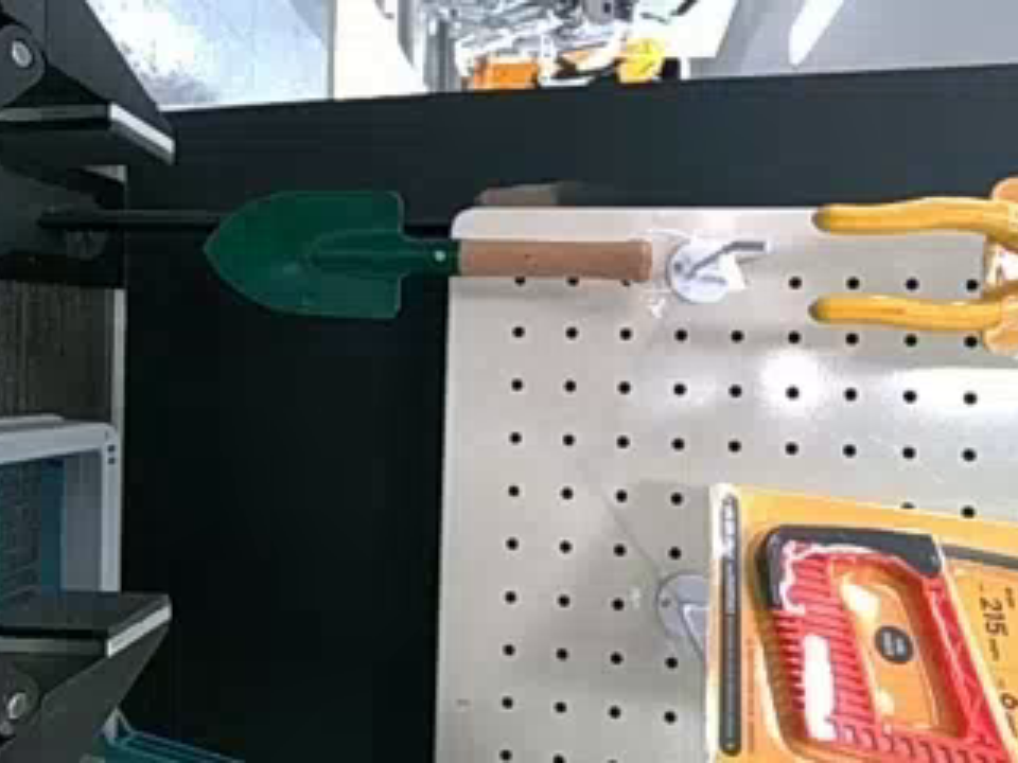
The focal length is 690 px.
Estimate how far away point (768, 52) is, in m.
1.833
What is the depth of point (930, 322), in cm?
27.4
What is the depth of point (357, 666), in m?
0.444
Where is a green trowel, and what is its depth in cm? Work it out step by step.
Pixel: (303, 252)
Opposite edges: (208, 254), (650, 254)
Size in pixels = 650 - 208 = 442 px
Physical size ≈ 20.5 cm
Depth = focal length × physical size / size in pixels = 690 × 20.5 / 442 = 32.0 cm
